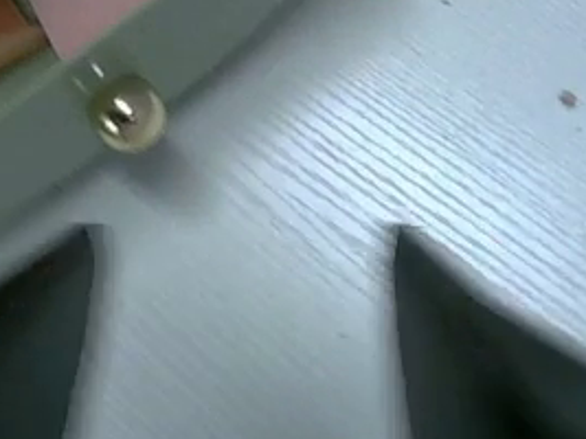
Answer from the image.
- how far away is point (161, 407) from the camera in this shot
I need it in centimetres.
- 30.2 cm
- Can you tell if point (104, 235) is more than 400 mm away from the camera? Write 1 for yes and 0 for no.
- 0
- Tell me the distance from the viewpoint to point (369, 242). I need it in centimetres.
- 30.1 cm
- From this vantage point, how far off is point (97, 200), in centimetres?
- 31.4 cm
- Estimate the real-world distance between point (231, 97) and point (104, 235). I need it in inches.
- 2.7 in
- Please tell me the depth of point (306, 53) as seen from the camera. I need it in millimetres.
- 311 mm
